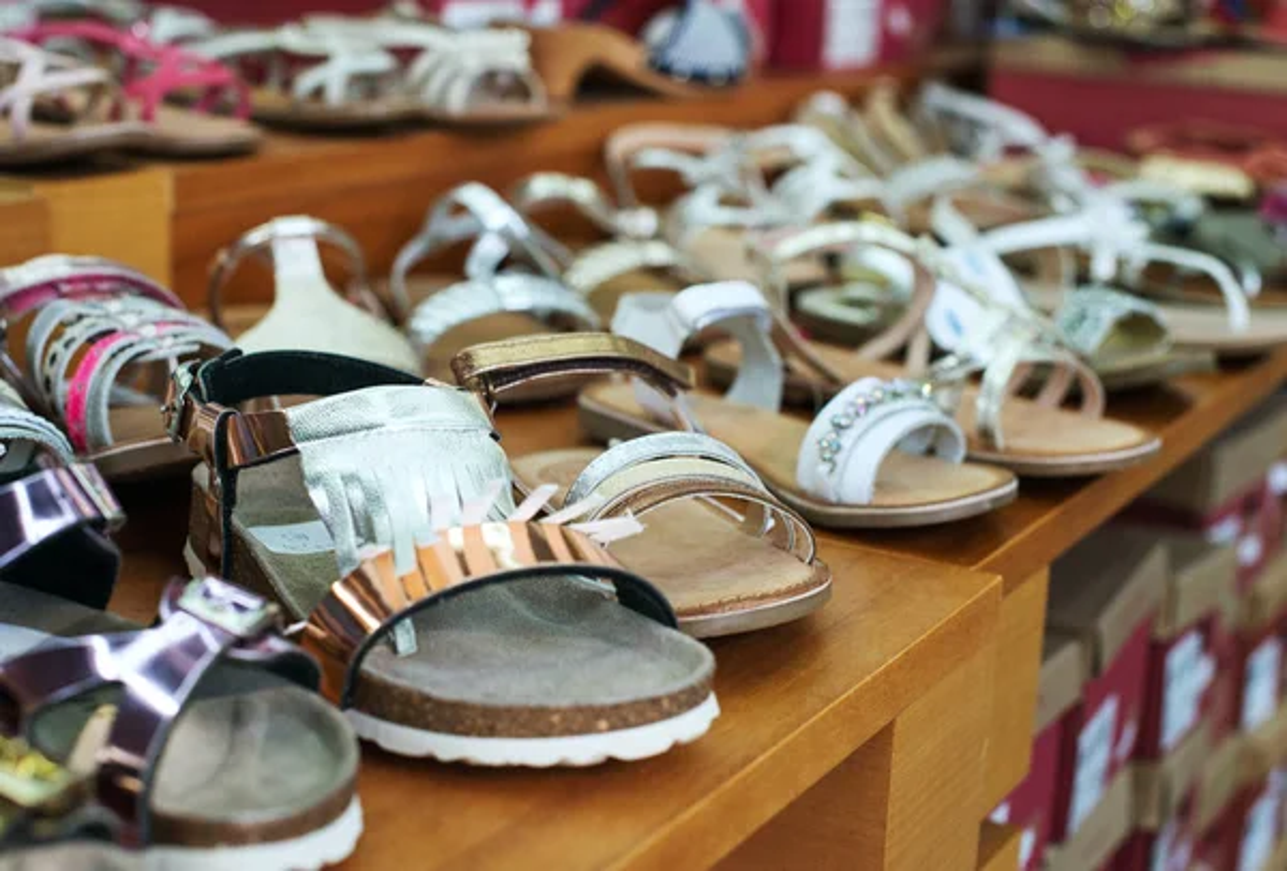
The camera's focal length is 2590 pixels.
1. Is the buckle at <228, 608> more than 150 cm from where the picture was taken?
No.
2. Depth reading at the sandal strap at <453, 578> in cm? Roughly is fine.
78 cm.
3. Now find how far the buckle at <228, 608> is from the white rubber sole at <539, 745>. In cm, please. Roughly is fine.
10 cm.
4. Please compute the straight-line distance between the sandal at <432, 567> and the sandal strap at <453, 578>. In cm, please. Roughly is fine.
1 cm.
5. If I'm looking through this camera, how far away is the cork footbed at <485, 642> in cm? Roughly is fine.
82 cm.
6. How far back from the lens is the sandal at <432, 567> in cm? Roughly is fine.
78 cm.
7. From where this photo was taken, how far away is the white rubber sole at <539, 745> in cm? Roughly is fine.
77 cm.
